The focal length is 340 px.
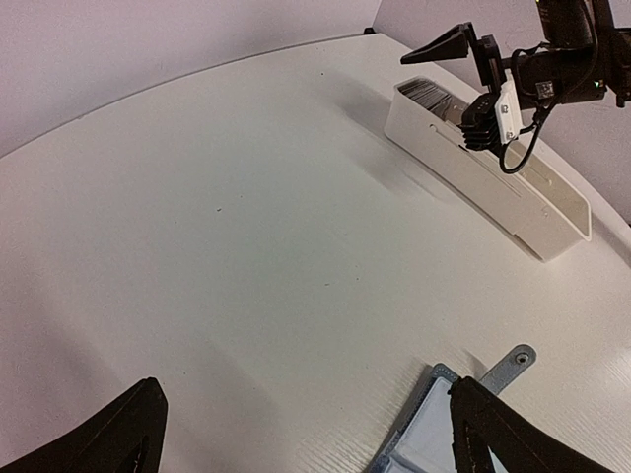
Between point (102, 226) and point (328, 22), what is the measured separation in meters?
0.553

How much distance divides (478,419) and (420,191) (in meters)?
0.278

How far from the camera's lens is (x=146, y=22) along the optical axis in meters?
0.297

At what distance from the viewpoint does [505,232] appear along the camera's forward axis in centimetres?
32.5

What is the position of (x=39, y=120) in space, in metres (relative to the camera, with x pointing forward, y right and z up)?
(0.268, -0.285, 0.119)

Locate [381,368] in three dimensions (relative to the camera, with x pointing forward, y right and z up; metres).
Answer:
(0.206, 0.049, -0.090)

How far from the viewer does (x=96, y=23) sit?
250mm

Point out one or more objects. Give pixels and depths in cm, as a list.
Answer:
- credit cards [429,91]: 36.2 cm

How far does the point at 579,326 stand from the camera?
0.269 metres

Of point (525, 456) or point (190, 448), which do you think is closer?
point (525, 456)

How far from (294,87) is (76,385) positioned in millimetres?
385

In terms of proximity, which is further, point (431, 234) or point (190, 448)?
point (431, 234)

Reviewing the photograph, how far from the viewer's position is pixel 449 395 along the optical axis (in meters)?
0.201

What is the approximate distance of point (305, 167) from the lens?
0.307 metres

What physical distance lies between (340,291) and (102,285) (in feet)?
0.544

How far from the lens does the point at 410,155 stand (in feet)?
1.187

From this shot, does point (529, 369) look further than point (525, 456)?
Yes

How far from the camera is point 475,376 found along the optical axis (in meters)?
0.215
